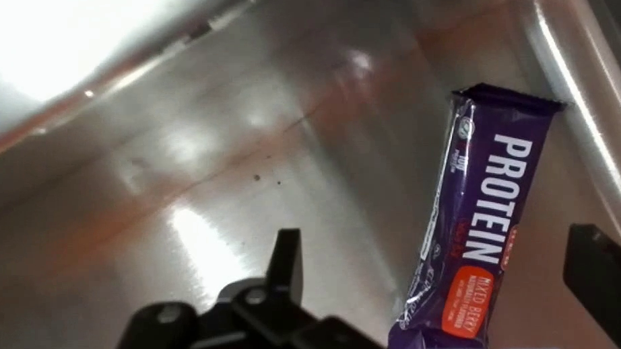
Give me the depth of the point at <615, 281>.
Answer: 12.3 cm
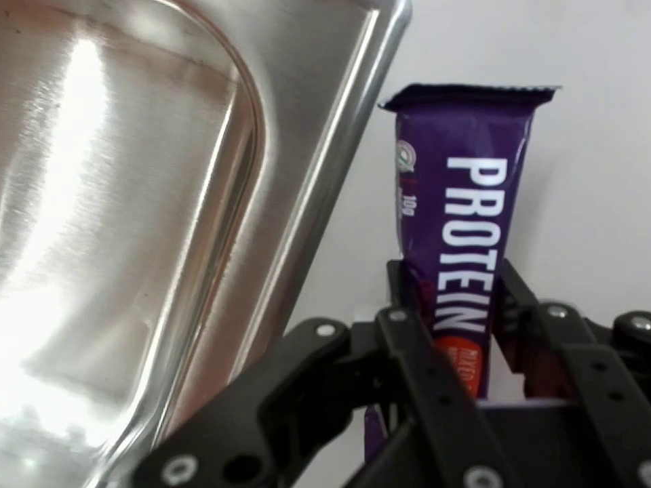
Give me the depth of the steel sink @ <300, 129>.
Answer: 18.9 cm
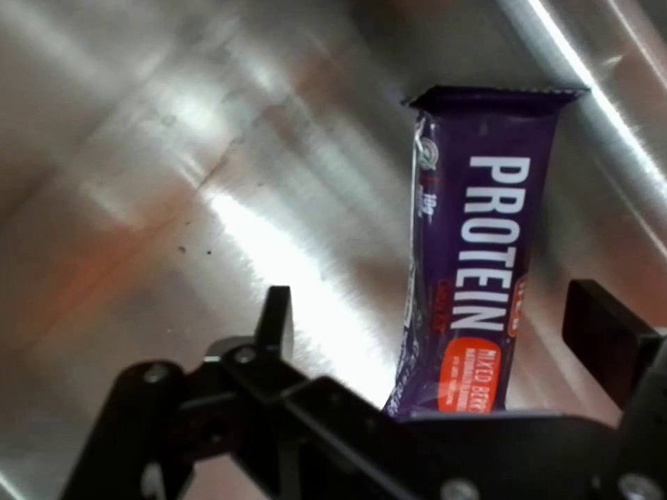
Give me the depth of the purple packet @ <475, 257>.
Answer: 15.3 cm
